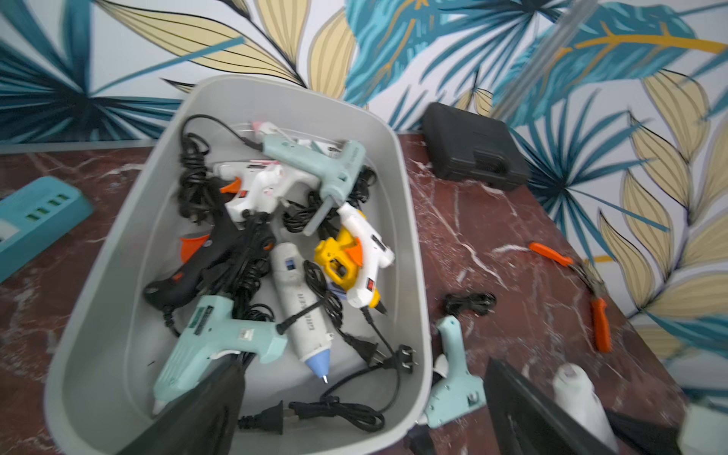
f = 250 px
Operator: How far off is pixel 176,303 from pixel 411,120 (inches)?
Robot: 23.7 inches
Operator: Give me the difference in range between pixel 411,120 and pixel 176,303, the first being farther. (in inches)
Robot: 14.9 inches
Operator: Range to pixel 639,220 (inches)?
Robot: 21.5 inches
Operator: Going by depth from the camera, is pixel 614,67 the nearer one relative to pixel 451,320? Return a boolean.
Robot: false
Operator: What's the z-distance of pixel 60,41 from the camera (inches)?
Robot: 11.7 inches
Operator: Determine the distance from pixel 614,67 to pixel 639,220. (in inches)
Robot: 12.2 inches
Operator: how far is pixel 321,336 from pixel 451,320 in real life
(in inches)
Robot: 7.8 inches
